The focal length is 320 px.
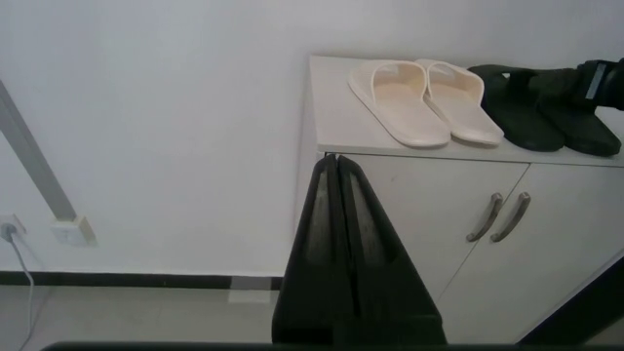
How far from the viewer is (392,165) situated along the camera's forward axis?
0.304 m

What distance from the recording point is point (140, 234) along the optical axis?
0.682 m

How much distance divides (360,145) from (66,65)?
0.460 metres

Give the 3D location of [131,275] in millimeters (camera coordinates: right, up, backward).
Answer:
(-432, -234, -757)

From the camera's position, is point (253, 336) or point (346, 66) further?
point (253, 336)

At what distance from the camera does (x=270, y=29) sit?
45.2cm

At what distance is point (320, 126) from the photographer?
1.000ft

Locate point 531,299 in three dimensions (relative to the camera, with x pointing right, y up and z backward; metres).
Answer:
(0.349, -0.192, -0.496)

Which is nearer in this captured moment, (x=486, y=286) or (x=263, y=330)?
(x=486, y=286)

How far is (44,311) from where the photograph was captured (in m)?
0.733

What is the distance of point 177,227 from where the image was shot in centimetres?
67.6

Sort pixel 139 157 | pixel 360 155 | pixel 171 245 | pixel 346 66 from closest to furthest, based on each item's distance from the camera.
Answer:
pixel 360 155 → pixel 346 66 → pixel 139 157 → pixel 171 245

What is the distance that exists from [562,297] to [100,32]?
797 millimetres

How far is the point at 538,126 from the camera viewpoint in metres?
0.336

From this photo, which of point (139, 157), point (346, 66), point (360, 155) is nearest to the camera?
point (360, 155)

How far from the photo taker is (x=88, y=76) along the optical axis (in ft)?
1.553

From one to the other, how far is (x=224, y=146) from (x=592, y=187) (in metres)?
0.514

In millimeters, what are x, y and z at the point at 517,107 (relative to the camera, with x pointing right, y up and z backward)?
(241, 82, -367)

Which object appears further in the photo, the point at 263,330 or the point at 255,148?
the point at 263,330

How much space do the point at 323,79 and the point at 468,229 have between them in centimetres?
25.3

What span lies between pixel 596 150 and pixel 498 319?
347 mm

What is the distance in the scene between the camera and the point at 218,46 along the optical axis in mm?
461

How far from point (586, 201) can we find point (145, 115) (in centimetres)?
62.0
